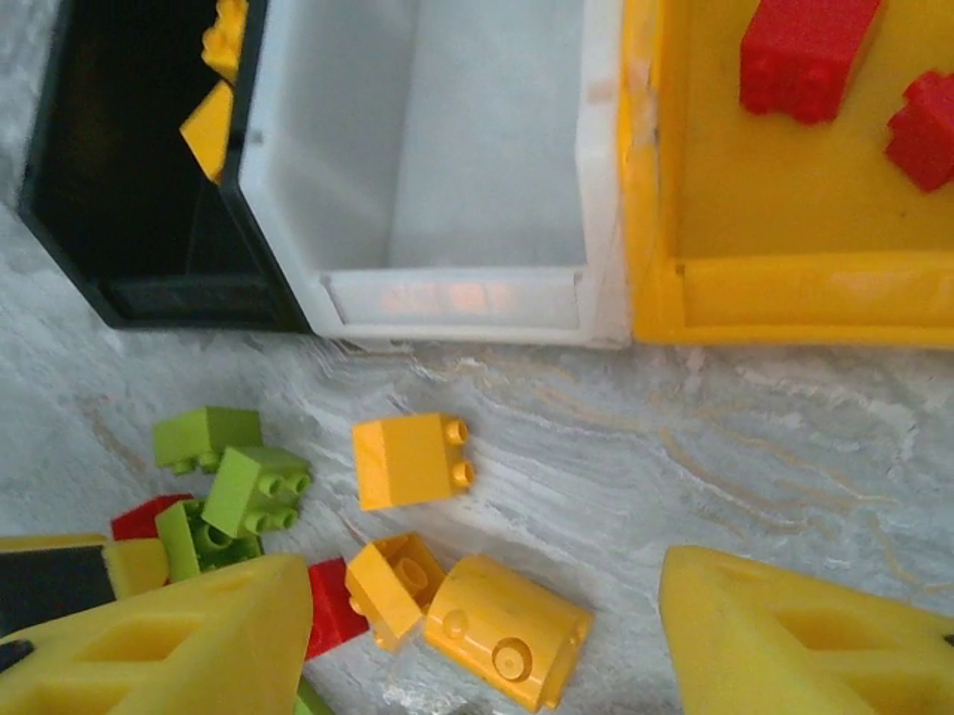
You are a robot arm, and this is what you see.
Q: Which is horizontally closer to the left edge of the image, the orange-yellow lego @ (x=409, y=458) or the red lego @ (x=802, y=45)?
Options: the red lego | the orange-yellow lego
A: the orange-yellow lego
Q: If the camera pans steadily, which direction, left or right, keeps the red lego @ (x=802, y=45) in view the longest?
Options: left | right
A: right
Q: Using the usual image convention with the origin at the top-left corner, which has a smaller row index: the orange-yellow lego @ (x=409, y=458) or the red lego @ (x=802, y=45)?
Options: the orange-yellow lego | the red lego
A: the red lego
